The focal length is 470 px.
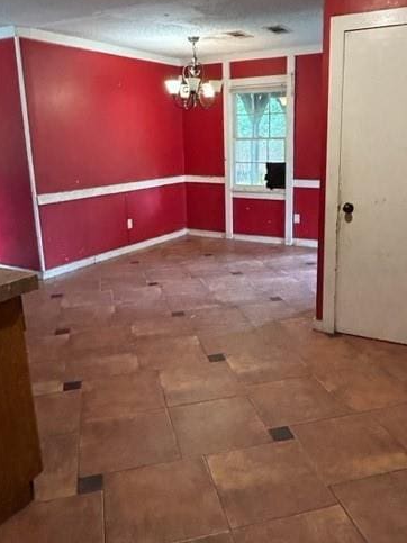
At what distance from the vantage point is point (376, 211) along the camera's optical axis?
10.1 feet

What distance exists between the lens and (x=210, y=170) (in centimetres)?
669

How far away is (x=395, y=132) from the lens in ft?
9.50

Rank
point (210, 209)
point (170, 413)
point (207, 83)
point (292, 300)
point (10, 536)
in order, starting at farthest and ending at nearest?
point (210, 209), point (207, 83), point (292, 300), point (170, 413), point (10, 536)

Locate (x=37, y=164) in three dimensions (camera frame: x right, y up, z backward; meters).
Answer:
(-1.67, 1.08, -4.85)

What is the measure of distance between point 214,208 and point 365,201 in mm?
3870

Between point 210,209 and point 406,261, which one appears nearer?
point 406,261

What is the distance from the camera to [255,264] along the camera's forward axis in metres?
5.36

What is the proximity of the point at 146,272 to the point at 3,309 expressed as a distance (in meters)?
3.50

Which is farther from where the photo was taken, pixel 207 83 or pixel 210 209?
pixel 210 209

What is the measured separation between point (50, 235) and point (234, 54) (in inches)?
132

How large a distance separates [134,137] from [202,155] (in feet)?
3.78

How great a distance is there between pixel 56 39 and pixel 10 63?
53 cm

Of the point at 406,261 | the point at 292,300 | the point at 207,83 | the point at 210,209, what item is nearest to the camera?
the point at 406,261

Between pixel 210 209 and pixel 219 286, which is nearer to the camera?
pixel 219 286

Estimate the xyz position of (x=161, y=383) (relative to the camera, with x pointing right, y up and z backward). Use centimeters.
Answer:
(-25, -66, -284)

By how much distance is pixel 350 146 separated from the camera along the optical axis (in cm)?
305

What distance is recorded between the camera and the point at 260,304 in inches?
162

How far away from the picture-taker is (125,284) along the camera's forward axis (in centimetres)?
479

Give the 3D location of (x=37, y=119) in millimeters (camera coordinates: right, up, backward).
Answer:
(-1648, 1514, -4770)

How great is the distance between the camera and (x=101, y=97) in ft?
17.8

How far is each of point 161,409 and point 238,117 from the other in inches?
187

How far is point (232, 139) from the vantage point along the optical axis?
639 centimetres
